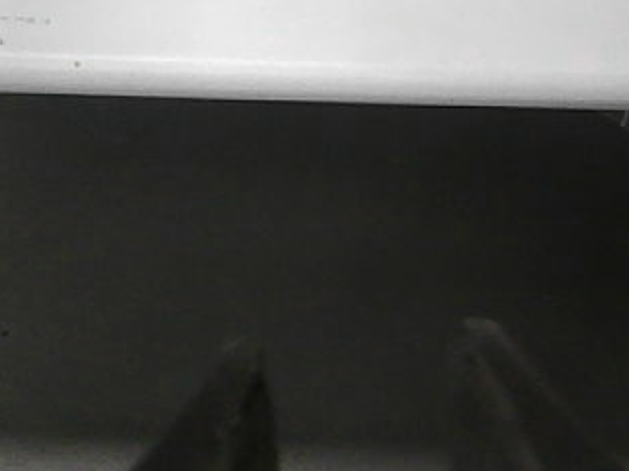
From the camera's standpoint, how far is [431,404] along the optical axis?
3.736ft

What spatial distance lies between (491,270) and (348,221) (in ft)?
0.584

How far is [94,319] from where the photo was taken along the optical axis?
46.37 inches

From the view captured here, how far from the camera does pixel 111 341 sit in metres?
1.169

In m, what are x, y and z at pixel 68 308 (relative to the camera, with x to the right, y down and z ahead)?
(-0.282, 0.083, 1.182)

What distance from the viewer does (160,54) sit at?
0.401 metres

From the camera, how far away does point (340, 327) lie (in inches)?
45.98

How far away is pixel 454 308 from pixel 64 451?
45.7 cm

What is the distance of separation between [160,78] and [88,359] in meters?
0.812

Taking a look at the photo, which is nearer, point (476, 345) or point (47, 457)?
point (476, 345)

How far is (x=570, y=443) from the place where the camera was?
8.7 centimetres

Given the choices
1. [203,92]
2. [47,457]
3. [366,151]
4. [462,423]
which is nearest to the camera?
[462,423]

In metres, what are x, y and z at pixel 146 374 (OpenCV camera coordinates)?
(-0.188, 0.154, 1.156)

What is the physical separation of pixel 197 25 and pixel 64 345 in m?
0.826

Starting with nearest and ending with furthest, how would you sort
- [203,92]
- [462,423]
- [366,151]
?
[462,423], [203,92], [366,151]

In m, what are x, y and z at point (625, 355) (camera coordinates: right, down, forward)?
(0.352, 0.135, 1.148)

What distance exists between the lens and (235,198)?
1.214m

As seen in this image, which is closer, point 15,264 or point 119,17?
point 119,17

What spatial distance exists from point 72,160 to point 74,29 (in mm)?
853

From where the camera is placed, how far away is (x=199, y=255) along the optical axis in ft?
3.926

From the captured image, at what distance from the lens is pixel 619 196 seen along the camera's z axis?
3.952 feet

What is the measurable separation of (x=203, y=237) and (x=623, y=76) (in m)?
0.850
